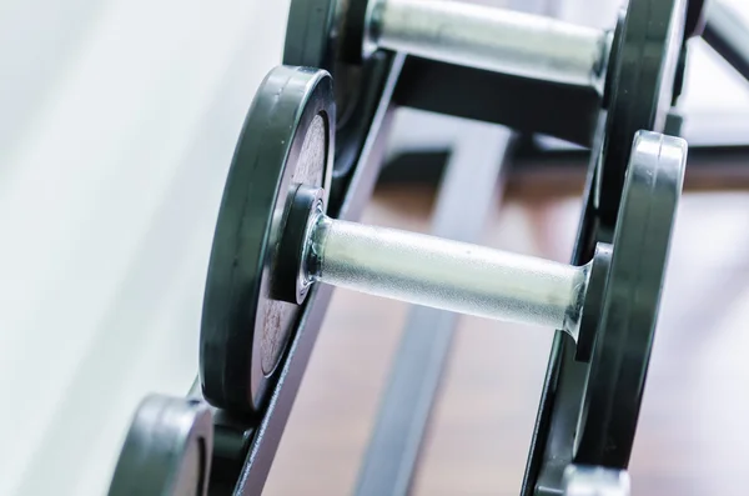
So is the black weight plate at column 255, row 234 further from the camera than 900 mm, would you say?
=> nope
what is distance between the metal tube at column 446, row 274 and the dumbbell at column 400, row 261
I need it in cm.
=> ~2.3 cm
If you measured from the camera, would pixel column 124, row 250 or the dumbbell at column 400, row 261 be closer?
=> The nearer one is the dumbbell at column 400, row 261.
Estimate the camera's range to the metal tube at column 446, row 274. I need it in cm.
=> Maybe 68.6 cm.
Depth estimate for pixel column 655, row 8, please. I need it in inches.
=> The camera is 28.9 in from pixel column 655, row 8.
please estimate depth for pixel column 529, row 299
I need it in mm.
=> 682 mm from the camera.
